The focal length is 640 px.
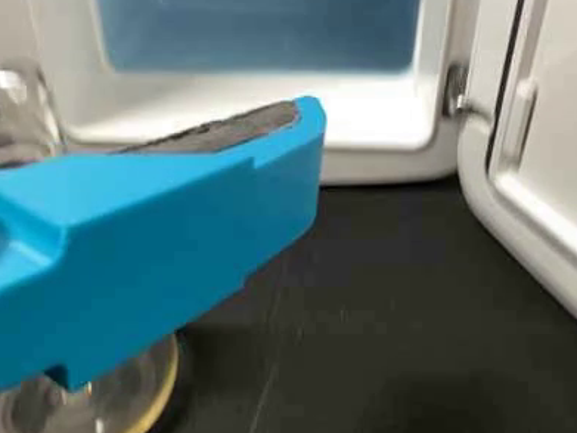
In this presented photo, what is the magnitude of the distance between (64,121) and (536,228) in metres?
0.265

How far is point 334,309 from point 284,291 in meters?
0.027

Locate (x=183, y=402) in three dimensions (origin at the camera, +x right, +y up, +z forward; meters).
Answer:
(-0.042, -0.075, 0.266)

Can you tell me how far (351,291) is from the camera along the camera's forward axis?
312 mm

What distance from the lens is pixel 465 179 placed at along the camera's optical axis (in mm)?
350

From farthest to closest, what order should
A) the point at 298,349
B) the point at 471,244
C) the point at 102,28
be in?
the point at 102,28 → the point at 471,244 → the point at 298,349

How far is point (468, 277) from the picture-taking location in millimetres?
318

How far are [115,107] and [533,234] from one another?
26.1 centimetres

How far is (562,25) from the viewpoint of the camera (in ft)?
0.870

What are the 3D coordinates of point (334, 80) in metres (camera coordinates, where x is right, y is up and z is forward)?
(0.031, 0.093, 0.434)

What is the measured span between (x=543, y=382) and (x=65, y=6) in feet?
1.051

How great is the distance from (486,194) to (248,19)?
0.239m

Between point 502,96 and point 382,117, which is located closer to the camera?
point 502,96

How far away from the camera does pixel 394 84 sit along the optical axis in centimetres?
42.7

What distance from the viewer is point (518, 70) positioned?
0.947 ft

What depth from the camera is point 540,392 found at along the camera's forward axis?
263 mm

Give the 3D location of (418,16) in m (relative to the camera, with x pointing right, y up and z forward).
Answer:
(0.083, 0.127, 0.402)

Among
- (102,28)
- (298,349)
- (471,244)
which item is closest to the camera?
(298,349)

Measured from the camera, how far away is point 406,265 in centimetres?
32.7

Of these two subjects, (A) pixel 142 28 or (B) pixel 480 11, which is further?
(A) pixel 142 28

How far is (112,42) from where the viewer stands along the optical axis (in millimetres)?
437

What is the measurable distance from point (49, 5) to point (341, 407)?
26.4 cm

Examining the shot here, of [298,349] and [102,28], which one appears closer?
[298,349]
